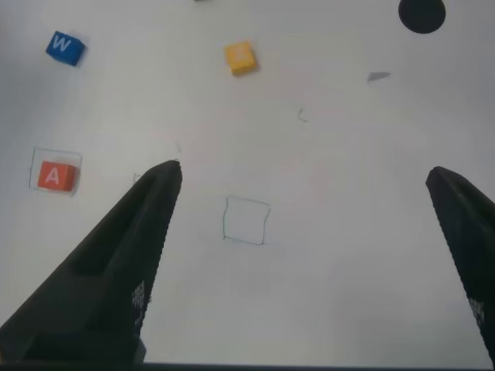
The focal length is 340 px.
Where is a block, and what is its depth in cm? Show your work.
Pixel: (66, 46)
Edge pixels: (60, 60), (71, 37)
Size in pixels = sqrt((71 - 60)^2 + (60 - 37)^2) = 25 px
Real size: about 2.9 cm
Depth = focal length * real size / size in pixels = 340 * 2.9 / 25 = 39.4 cm
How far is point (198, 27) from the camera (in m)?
0.408
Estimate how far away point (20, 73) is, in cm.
39.9
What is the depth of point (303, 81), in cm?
40.2
